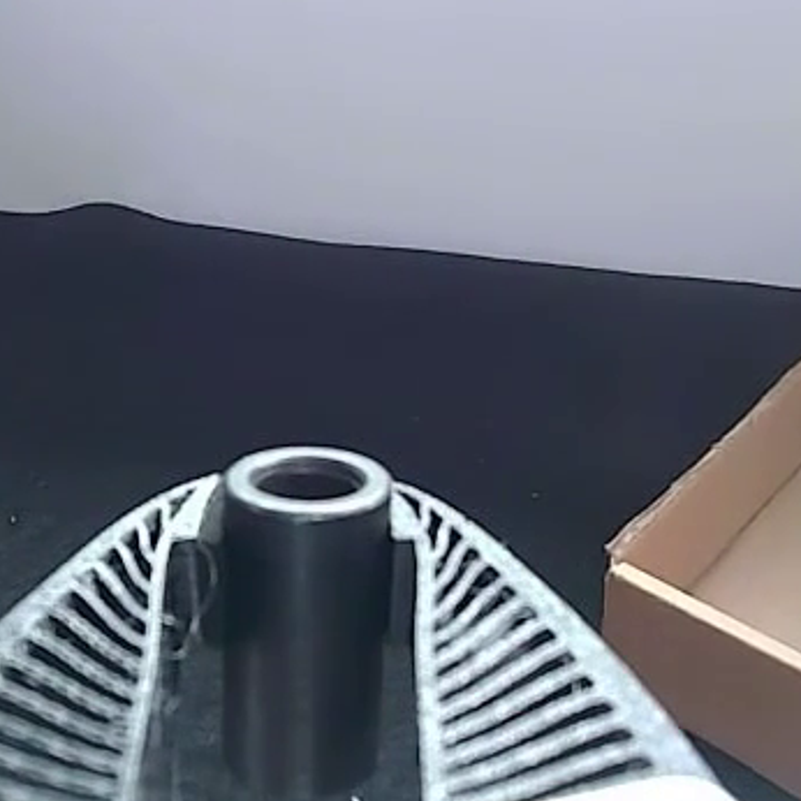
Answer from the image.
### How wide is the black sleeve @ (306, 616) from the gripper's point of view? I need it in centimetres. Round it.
around 2 cm

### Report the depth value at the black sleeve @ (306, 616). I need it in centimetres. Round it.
around 12 cm

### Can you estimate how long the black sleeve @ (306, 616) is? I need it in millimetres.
around 42 mm

